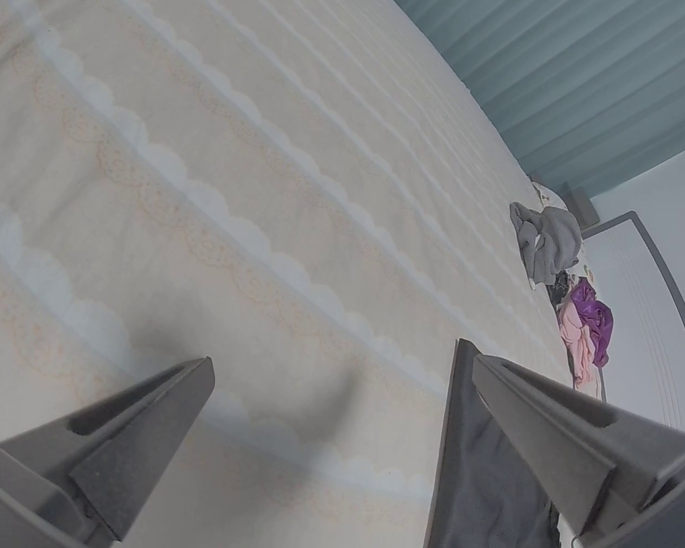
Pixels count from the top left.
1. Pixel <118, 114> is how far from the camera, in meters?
0.106 meters from the camera.
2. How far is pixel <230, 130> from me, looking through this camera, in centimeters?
Depth: 15.2 centimeters.
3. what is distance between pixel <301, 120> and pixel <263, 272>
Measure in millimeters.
About 128 millimeters, straight-line.
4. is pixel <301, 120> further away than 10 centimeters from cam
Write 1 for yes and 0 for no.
1
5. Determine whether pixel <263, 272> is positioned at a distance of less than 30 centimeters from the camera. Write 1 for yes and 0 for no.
1
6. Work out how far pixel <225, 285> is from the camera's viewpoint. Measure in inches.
About 5.1 inches from the camera.
